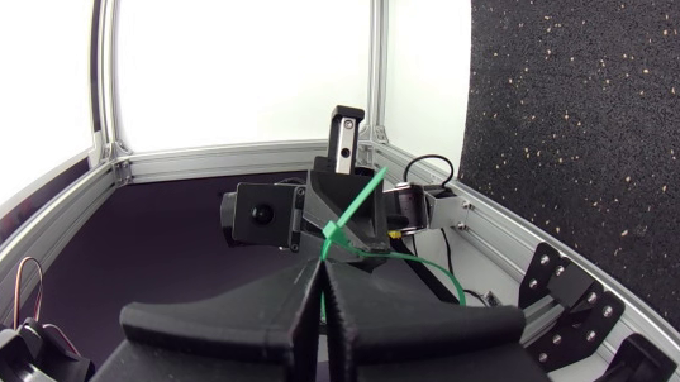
How far does the camera sit from the surface at column 532, row 300? 0.310 m
how far is it the surface at column 185, row 138 to the surface at column 524, row 23 0.783 m
Estimate the distance between the camera and the surface at column 527, row 342. 0.207 m
Would you say the surface at column 524, row 23 is behind the surface at column 269, row 197, depth-wise, from the camera's view? yes
Estimate depth: the surface at column 185, row 138. 0.677 m
Relative to the camera, is the surface at column 369, row 98 farther off than the surface at column 415, row 30? yes
